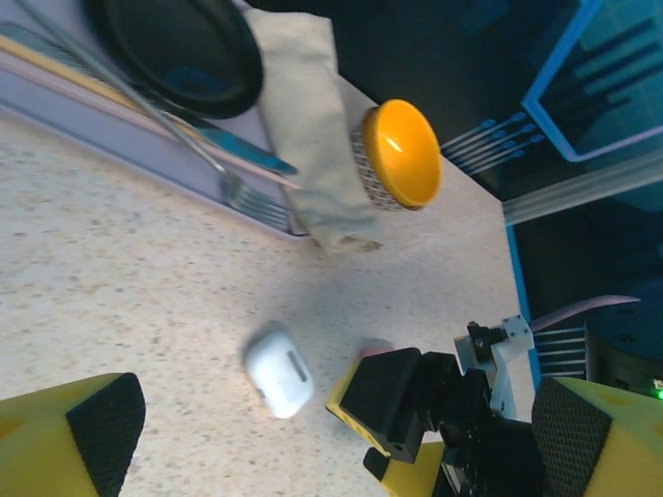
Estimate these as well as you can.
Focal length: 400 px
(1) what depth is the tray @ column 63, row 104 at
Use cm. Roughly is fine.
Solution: 25 centimetres
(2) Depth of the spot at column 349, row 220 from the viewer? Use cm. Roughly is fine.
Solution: 37 centimetres
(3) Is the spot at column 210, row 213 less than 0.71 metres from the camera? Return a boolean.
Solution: True
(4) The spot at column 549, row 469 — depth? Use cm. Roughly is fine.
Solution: 9 centimetres
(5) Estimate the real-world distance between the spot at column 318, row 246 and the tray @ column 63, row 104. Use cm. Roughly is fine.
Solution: 23 centimetres
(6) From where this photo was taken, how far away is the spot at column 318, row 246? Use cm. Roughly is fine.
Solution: 39 centimetres
